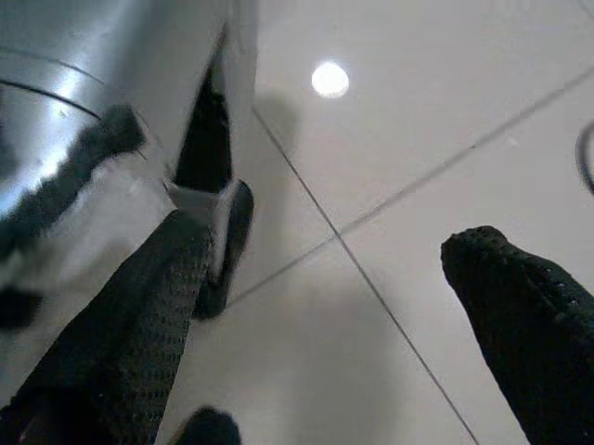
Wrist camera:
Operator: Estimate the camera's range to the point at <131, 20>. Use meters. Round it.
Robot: 0.14 meters
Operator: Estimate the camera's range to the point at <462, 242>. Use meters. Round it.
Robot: 0.09 meters
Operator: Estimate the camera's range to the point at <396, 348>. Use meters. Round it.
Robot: 0.53 meters
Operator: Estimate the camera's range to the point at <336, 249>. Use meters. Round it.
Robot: 0.55 meters
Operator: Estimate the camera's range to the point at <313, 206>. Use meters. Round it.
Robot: 0.56 meters
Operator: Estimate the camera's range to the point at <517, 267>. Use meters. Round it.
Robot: 0.08 meters
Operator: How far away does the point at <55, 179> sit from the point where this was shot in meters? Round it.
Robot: 0.10 meters
